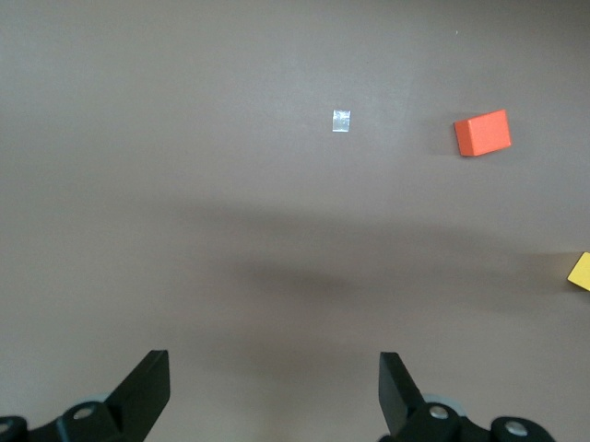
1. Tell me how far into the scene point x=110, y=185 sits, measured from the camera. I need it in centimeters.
55.2 centimeters
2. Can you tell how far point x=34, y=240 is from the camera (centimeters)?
57.8 centimeters
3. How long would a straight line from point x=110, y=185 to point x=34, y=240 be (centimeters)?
16.5 centimeters
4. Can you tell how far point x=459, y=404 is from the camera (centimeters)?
59.9 centimeters
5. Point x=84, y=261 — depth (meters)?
0.581 meters
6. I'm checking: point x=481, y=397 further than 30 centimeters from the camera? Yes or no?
Yes
